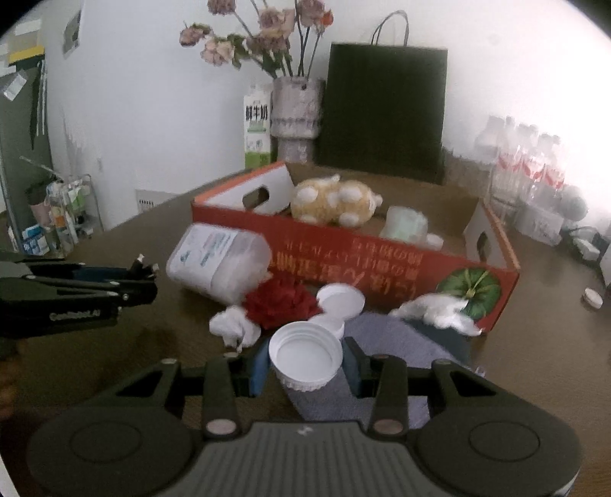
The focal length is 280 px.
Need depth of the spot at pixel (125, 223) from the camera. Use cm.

43.0

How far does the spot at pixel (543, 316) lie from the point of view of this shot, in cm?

24.6

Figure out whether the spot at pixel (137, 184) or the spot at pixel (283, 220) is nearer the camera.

spot at pixel (283, 220)

